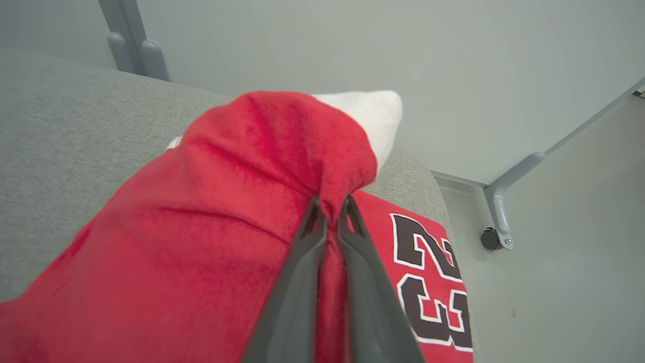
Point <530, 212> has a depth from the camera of 87.7 cm.
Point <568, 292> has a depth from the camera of 69.8 cm.
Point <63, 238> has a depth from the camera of 15.5 cm.
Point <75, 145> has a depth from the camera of 19.3 cm.
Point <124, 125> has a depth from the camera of 21.7 cm.
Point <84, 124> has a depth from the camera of 20.7 cm.
